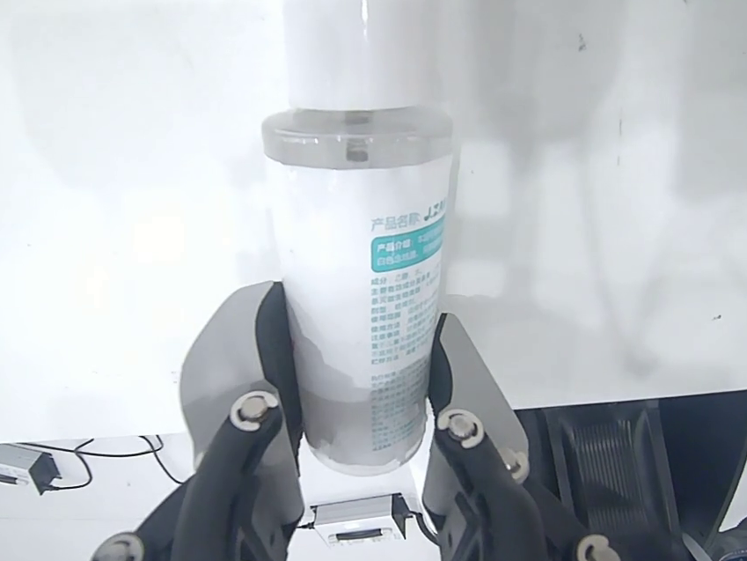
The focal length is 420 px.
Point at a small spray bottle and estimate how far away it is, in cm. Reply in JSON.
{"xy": [360, 162], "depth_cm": 7.5}
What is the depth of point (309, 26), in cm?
6.9
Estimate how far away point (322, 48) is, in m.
0.070
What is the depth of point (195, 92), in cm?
10.1
